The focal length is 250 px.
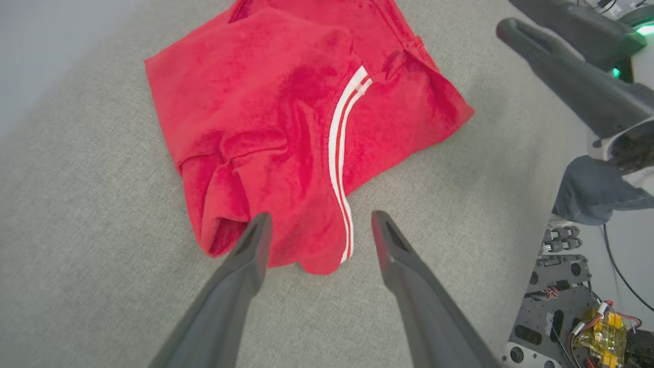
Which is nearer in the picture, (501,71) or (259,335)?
(259,335)

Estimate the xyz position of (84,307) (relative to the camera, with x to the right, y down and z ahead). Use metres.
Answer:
(-0.168, 0.078, 0.164)

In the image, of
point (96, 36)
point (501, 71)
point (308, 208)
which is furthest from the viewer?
point (501, 71)

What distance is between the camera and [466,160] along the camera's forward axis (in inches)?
10.22

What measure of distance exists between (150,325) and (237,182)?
0.118 m

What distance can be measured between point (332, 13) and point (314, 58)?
0.097 metres

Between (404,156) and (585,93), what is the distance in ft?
0.412

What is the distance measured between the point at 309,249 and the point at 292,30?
6.62 inches

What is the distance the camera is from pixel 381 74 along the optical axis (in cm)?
23.9

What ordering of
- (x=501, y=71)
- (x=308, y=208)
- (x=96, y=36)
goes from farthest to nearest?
(x=501, y=71), (x=96, y=36), (x=308, y=208)

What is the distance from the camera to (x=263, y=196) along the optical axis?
0.512 ft

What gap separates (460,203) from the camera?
0.246 meters

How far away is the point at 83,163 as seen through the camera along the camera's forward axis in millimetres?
194

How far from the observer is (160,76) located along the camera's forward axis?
19.3cm

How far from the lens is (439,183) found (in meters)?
0.246

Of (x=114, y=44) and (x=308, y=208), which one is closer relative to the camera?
(x=308, y=208)

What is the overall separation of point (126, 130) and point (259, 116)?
13.0 centimetres

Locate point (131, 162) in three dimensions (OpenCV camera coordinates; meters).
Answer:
(-0.159, -0.026, 0.198)

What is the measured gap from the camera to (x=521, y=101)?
11.48 inches

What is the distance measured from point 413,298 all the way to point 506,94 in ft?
1.074

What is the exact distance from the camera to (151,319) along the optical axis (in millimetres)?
169

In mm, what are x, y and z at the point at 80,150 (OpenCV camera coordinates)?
(-203, -37, 198)

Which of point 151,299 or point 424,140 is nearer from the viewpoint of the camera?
point 151,299
